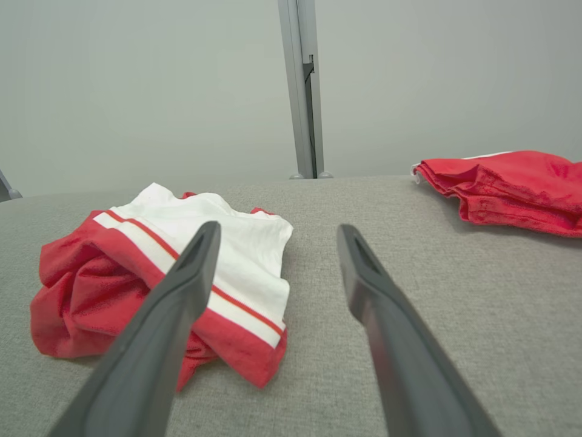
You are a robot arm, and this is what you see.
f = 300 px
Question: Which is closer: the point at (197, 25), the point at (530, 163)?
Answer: the point at (530, 163)

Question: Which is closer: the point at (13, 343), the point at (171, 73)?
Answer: the point at (13, 343)

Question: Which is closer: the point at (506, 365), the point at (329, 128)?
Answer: the point at (506, 365)

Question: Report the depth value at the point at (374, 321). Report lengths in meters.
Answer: 0.076 metres

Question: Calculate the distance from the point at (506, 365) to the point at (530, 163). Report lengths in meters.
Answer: 0.250 metres

